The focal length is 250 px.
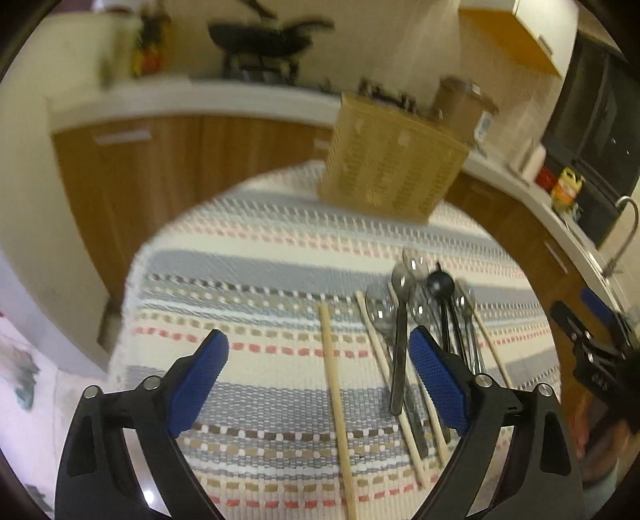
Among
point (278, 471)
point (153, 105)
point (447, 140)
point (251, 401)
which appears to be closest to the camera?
point (278, 471)

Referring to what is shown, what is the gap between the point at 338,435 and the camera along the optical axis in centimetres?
14.8

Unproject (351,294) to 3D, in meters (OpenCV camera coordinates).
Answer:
(0.031, 0.030, 0.244)

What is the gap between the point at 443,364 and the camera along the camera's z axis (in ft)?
0.26

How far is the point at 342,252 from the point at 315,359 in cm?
13.4

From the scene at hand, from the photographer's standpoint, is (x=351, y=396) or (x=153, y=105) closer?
(x=351, y=396)

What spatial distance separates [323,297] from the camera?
234 mm

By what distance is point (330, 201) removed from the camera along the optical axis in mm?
340

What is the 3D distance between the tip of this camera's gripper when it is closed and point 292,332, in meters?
0.08

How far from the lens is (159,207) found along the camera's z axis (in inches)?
18.92

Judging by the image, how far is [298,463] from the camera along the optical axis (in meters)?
0.13

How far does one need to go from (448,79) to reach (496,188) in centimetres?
47.6

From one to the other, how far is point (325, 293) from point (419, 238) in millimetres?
189

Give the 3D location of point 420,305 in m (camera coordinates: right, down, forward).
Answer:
(0.111, 0.045, 0.254)

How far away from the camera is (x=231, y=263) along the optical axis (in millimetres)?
234

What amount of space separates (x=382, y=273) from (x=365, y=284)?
3.0 cm

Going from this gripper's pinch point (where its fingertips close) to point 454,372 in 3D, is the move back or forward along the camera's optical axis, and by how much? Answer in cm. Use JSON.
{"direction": "back", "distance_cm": 5.7}

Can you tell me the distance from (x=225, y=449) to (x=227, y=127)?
0.49 metres

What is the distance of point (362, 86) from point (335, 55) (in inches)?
11.62

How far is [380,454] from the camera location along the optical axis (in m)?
0.14

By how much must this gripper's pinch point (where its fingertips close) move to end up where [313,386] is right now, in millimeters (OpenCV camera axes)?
(-4, 59, 44)

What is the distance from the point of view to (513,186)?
636mm

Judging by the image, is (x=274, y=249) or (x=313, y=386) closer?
(x=313, y=386)

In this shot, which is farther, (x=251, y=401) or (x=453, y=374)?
(x=251, y=401)

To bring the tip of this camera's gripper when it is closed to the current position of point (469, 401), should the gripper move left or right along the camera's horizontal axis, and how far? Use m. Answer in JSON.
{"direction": "right", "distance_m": 0.049}

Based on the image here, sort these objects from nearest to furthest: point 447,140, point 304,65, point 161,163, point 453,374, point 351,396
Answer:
point 453,374
point 351,396
point 447,140
point 161,163
point 304,65

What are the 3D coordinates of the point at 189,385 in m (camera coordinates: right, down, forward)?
(-0.046, 0.042, 0.071)
